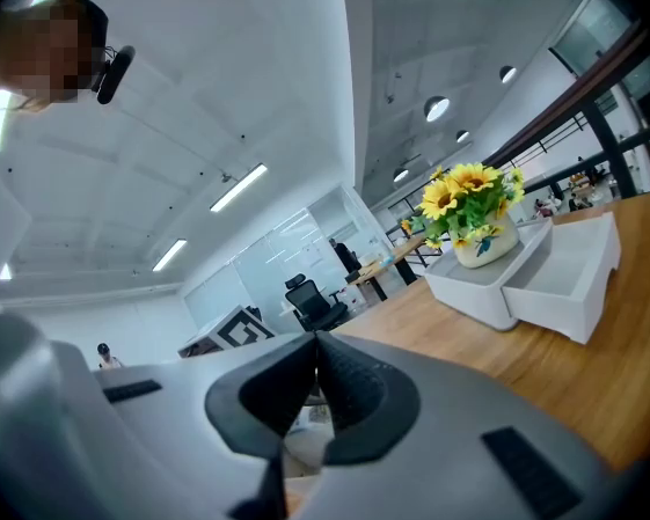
<question>Does the surface at (247, 111) lie beyond 1m of the camera? (yes/no)</question>
<answer>yes</answer>
<question>The surface at (308, 196) — depth? (in m) Number only.</question>
<answer>3.64</answer>
<question>Between the surface at (308, 196) and the surface at (375, 297), what's the distance? (in m) Number only.</question>
<answer>2.58</answer>
<question>What's farther from the viewpoint: the surface at (448, 136) or the surface at (304, 124)?</question>
<answer>surface at (448, 136)</answer>
<question>depth from camera for the surface at (448, 200)
(in m) Number only.</question>
<answer>0.27</answer>
<question>Report the point-to-point distance between the surface at (448, 136) and the surface at (247, 111). (in m) Number only.</question>
<answer>6.10</answer>
<question>How far back from the lens is the surface at (375, 297)? (in m) Number only.</question>
<answer>3.60</answer>
